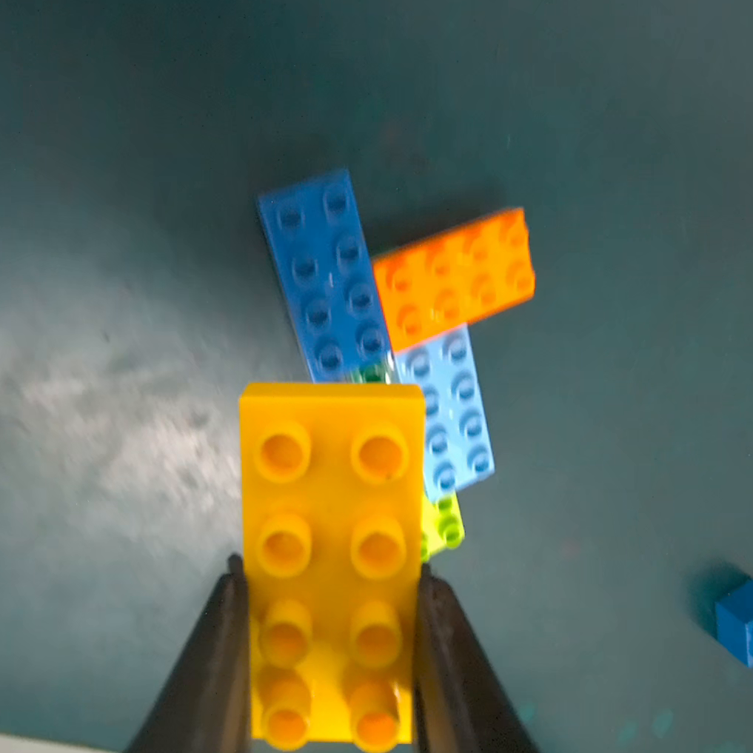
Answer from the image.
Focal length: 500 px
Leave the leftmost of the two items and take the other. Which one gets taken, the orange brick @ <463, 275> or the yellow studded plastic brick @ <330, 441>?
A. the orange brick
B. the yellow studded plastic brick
A
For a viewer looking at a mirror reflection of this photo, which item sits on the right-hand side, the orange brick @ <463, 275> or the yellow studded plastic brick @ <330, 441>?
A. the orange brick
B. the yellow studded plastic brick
B
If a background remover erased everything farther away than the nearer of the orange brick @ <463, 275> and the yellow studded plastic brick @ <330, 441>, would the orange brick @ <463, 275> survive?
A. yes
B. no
B
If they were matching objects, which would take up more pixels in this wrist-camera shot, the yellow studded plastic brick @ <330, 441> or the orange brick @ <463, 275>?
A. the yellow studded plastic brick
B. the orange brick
A
